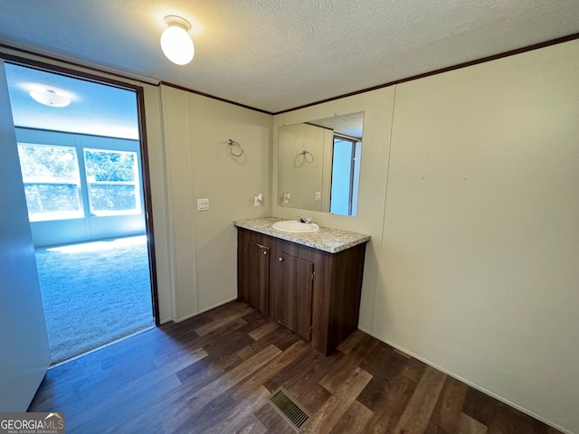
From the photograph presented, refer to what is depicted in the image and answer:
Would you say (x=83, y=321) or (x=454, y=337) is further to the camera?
(x=83, y=321)

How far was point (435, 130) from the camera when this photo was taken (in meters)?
1.70

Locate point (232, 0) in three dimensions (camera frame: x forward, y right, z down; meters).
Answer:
(1.05, -0.26, -0.98)

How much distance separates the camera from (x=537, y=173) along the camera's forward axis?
53.4 inches

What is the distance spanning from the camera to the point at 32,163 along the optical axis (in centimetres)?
452

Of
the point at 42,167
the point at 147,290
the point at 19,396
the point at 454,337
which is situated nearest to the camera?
the point at 19,396

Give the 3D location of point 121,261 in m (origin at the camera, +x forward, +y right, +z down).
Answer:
(3.95, -2.87, 0.77)

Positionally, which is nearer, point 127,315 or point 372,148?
point 372,148

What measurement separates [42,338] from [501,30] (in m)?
3.43

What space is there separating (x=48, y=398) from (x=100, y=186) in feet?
16.8

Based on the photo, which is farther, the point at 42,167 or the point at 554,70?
the point at 42,167

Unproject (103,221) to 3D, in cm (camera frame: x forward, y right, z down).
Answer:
(543, -438, 12)

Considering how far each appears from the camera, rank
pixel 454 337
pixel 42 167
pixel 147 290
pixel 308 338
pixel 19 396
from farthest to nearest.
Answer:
pixel 42 167 → pixel 147 290 → pixel 308 338 → pixel 454 337 → pixel 19 396

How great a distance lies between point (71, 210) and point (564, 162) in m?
7.34

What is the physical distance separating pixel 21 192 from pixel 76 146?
4503 millimetres

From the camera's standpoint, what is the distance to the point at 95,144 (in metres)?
5.09

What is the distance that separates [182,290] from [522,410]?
2.77m

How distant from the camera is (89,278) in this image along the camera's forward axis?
3.26m

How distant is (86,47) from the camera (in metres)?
1.48

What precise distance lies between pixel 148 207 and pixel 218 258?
0.88 metres

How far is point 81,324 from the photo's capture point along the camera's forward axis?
2238 millimetres

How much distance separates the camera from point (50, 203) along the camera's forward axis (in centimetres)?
479

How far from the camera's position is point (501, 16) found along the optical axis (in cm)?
110
